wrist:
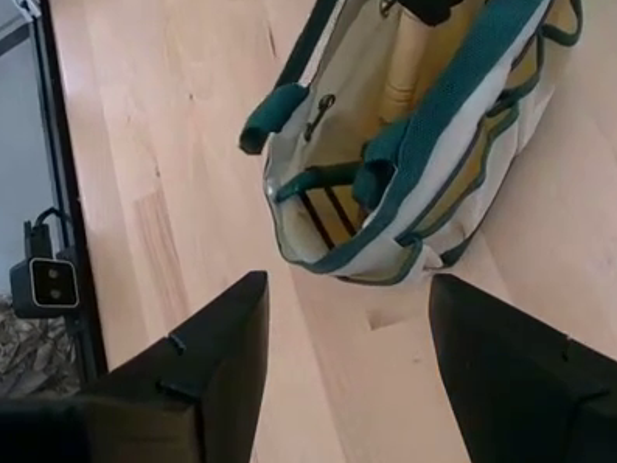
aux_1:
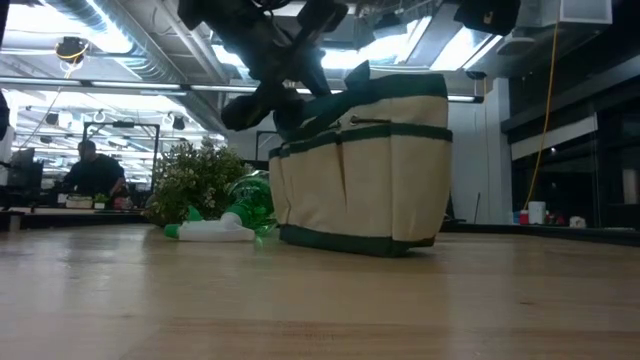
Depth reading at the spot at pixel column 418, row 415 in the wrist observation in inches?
13.2
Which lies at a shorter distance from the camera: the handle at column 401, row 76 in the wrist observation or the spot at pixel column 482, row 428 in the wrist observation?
spot at pixel column 482, row 428 in the wrist observation
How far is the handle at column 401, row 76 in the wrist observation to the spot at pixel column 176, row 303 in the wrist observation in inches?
11.0
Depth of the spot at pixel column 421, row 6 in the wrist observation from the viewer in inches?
8.3
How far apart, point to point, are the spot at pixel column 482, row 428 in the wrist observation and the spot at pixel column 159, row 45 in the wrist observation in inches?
18.6
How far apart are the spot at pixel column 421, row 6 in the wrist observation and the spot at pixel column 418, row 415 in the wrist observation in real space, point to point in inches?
9.9
